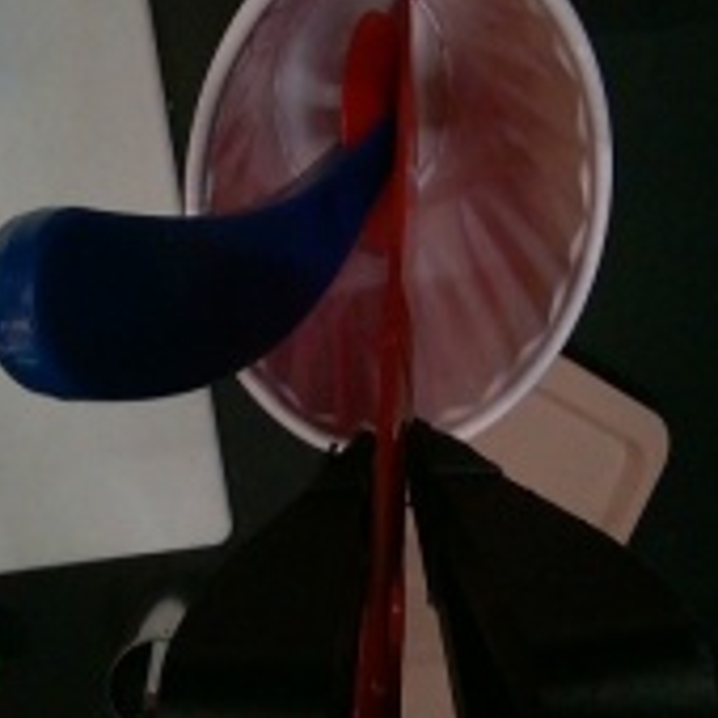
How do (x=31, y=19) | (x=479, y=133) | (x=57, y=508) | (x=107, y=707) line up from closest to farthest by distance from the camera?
(x=479, y=133) < (x=31, y=19) < (x=57, y=508) < (x=107, y=707)

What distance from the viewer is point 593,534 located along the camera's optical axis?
9.2 centimetres

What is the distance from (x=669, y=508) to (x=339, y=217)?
247 millimetres

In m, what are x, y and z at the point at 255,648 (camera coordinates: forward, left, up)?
(0.072, 0.011, -0.024)

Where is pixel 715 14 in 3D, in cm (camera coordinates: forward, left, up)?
(26.4, -14.3, 10.3)

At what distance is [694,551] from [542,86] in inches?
10.43

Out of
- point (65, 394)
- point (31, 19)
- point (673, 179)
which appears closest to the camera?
point (65, 394)

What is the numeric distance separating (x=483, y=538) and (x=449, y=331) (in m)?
0.110

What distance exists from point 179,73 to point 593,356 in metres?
0.205

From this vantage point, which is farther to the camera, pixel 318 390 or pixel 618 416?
pixel 618 416

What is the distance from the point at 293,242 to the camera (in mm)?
171

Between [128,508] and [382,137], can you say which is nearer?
[382,137]

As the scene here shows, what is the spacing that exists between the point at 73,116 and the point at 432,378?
0.165 meters

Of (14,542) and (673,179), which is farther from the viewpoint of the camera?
(14,542)

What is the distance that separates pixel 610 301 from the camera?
0.303m

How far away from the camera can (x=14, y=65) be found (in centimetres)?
25.1

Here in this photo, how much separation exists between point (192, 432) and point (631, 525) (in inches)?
8.82

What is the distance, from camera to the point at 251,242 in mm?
157

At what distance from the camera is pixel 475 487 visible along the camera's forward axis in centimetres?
10.8

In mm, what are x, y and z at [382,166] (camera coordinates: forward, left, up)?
(209, -7, 45)

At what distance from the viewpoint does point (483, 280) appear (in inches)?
7.82

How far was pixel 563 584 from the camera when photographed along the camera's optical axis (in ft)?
0.264

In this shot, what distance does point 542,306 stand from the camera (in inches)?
6.99
